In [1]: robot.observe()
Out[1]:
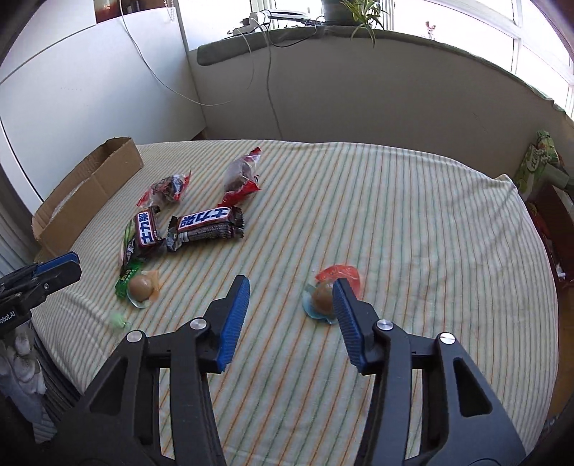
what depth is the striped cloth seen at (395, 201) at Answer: 21.2 centimetres
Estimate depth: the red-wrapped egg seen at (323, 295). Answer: 14.4 centimetres
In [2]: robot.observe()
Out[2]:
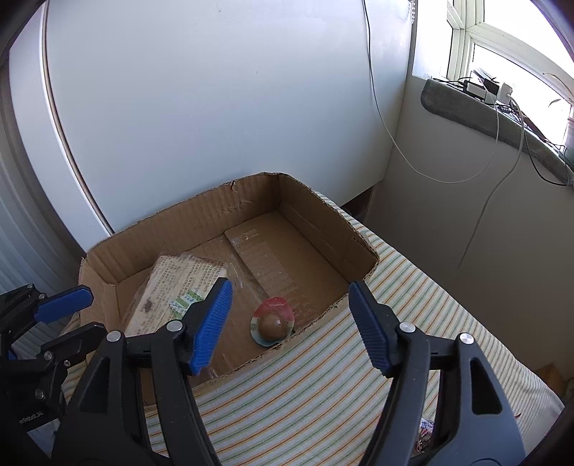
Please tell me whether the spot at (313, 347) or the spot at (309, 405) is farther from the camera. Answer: the spot at (313, 347)
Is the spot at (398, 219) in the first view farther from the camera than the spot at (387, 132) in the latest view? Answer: no
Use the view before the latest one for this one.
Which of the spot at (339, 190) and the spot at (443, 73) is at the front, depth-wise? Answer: the spot at (339, 190)
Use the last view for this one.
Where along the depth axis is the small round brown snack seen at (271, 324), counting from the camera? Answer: 17.5 centimetres
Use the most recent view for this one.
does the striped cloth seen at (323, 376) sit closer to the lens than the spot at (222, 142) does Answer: yes
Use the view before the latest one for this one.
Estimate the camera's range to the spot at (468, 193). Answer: 20.3 centimetres
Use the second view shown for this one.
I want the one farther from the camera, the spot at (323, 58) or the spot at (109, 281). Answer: the spot at (323, 58)
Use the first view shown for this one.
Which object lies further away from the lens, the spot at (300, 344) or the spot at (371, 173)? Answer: the spot at (371, 173)
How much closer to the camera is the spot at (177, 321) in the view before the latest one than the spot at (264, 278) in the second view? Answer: 6.6 centimetres
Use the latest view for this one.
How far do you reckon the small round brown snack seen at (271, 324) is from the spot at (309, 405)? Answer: 8.0 centimetres
